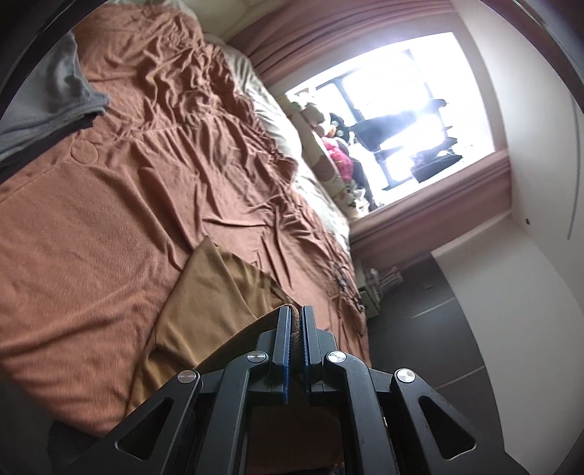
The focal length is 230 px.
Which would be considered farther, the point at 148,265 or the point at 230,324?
the point at 230,324

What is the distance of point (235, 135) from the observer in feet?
2.160

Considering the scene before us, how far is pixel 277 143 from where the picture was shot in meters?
0.947

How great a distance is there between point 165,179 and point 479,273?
2351 millimetres

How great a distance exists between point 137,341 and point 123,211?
0.179 metres

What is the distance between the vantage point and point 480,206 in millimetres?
1586

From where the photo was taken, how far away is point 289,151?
102.7 centimetres

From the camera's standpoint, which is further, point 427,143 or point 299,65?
point 427,143

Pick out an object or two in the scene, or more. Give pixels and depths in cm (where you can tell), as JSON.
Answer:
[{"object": "tan garment", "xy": [218, 292], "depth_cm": 35.8}, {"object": "window", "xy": [394, 109]}, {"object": "bed", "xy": [109, 219], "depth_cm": 22.5}]

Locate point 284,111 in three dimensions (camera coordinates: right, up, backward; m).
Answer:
(-0.058, 0.985, -1.346)

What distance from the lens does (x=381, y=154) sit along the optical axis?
201.8 centimetres

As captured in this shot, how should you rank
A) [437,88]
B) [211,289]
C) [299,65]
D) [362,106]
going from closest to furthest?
1. [211,289]
2. [299,65]
3. [437,88]
4. [362,106]

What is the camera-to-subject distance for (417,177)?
6.224 feet

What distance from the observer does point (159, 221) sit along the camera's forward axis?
310 millimetres

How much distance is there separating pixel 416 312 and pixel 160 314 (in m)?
2.027

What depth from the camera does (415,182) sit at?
200.0 cm

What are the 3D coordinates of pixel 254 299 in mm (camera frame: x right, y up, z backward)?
(-77, -92, -445)

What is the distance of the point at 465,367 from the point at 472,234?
141.7 cm
